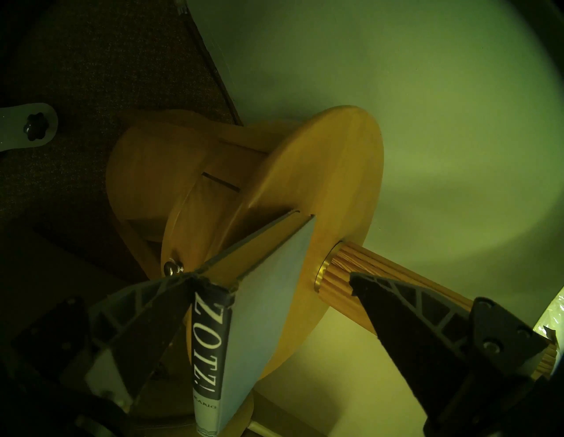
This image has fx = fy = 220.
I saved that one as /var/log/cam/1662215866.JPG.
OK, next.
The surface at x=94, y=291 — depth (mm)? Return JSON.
{"value_mm": 522}
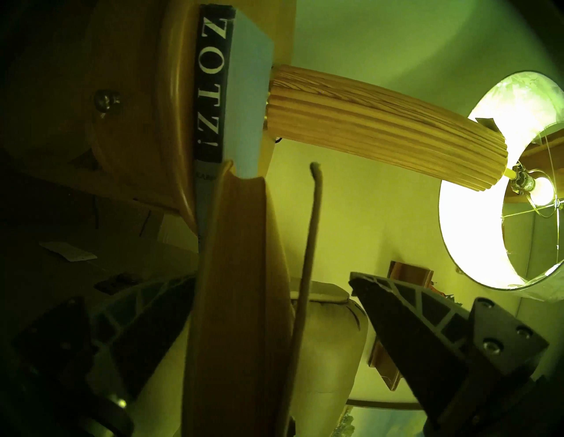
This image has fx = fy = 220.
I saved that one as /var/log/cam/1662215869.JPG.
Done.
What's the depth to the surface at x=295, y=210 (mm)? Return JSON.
{"value_mm": 1173}
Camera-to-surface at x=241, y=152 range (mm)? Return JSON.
{"value_mm": 206}
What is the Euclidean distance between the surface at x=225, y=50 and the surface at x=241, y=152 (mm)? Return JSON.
{"value_mm": 95}
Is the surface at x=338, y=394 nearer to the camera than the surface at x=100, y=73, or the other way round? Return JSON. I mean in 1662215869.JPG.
{"value": "surface at x=100, y=73"}
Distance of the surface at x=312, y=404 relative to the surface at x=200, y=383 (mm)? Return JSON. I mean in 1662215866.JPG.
{"value_mm": 1086}
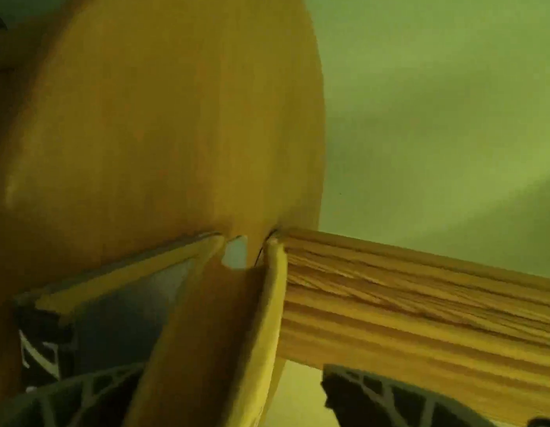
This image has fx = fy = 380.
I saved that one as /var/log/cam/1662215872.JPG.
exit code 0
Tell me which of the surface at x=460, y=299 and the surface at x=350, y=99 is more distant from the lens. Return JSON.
{"value": "surface at x=350, y=99"}
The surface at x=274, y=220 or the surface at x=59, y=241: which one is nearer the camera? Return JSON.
{"value": "surface at x=59, y=241"}
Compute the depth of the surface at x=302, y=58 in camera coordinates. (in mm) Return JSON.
{"value_mm": 341}
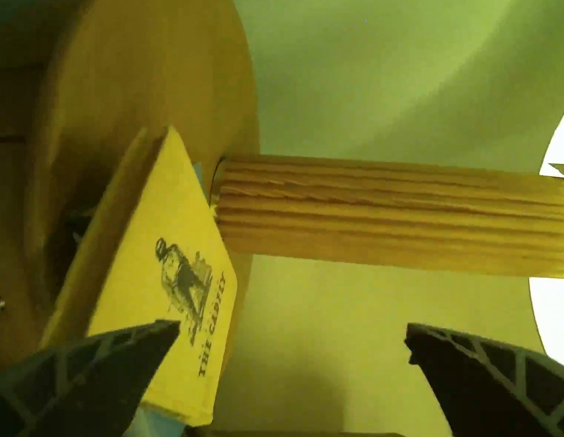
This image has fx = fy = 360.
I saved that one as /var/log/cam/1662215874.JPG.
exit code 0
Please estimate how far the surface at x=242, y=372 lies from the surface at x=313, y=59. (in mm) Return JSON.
{"value_mm": 943}
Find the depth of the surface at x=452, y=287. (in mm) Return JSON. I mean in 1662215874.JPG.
{"value_mm": 1162}
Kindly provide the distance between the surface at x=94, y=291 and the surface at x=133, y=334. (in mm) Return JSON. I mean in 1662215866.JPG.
{"value_mm": 687}
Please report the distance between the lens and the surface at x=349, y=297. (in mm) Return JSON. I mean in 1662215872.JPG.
{"value_mm": 284}
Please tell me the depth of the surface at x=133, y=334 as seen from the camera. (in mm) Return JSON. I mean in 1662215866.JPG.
{"value_mm": 61}
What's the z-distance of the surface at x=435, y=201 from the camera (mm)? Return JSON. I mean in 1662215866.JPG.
{"value_mm": 544}
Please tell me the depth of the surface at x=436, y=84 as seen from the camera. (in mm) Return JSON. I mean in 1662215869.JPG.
{"value_mm": 585}
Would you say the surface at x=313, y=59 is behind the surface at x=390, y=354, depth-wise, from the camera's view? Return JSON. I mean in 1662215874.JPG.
{"value": false}
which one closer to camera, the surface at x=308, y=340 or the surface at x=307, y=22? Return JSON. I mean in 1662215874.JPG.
{"value": "surface at x=307, y=22"}
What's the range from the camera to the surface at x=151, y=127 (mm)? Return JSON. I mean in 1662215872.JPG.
{"value_mm": 162}
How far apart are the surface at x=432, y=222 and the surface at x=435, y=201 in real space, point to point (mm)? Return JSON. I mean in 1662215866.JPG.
{"value_mm": 100}
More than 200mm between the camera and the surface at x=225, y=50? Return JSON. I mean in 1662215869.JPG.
{"value": false}
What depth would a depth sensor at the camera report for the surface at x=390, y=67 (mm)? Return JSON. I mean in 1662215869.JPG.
{"value_mm": 588}
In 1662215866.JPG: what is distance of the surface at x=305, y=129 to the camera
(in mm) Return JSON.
{"value_mm": 190}
